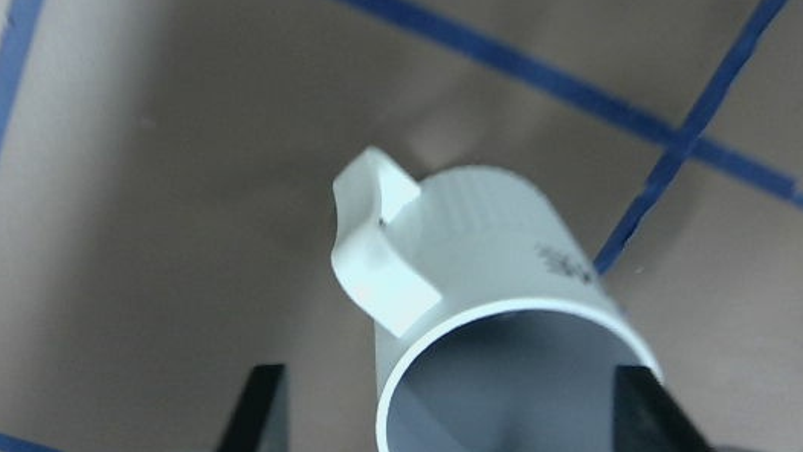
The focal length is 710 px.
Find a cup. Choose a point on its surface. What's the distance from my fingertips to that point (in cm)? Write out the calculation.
Where the fingertips would meet: at (446, 397), depth ≈ 16.0 cm
Cup: at (457, 422), depth ≈ 24.7 cm
Ahead = object depth − fingertip depth = 24.7 − 16.0 = 8.7 cm
Right of the fingertips ≈ 1.0 cm
Down from the fingertips ≈ 4.0 cm
Straight-line distance = √(ahead² + right² + down²) = √(8.7² + 1.0² + 4.0²) = 9.6 cm
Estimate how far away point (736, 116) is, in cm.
27.5
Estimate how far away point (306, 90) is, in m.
0.260
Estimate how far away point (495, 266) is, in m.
0.205
